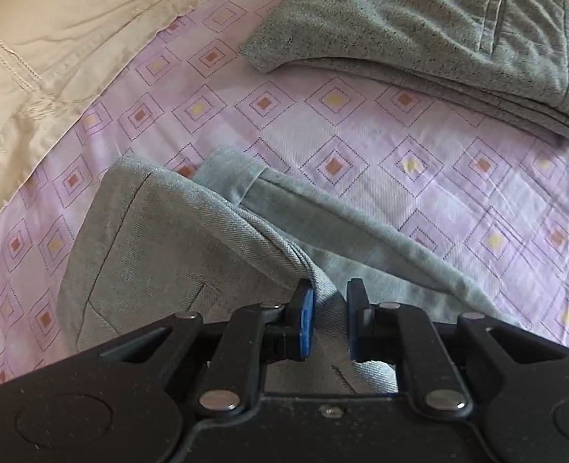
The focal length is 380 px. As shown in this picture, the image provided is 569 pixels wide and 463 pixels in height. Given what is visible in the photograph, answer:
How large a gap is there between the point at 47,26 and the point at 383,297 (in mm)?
380

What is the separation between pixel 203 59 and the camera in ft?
1.06

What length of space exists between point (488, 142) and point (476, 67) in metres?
0.06

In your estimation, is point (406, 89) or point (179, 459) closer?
point (179, 459)

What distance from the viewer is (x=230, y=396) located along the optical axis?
0.07 meters

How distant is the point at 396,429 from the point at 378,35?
0.892 feet

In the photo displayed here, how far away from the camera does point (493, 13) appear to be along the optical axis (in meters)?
0.25

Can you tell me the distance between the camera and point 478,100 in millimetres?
260

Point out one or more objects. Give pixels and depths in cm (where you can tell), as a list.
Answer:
- bed sheet [382, 149]: 26.6 cm
- pants [166, 252]

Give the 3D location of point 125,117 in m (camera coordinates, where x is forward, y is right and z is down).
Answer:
(0.313, -0.145, -0.098)

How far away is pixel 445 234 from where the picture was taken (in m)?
0.24

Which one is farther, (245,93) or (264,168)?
(245,93)

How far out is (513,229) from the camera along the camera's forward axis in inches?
9.29

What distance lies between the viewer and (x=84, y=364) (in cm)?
7.1

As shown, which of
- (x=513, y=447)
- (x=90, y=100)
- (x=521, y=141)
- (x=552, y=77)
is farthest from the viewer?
(x=90, y=100)

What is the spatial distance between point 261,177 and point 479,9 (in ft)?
0.78

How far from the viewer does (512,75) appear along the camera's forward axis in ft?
0.75

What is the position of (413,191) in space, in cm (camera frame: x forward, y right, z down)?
(25.3, 8.9, -2.7)
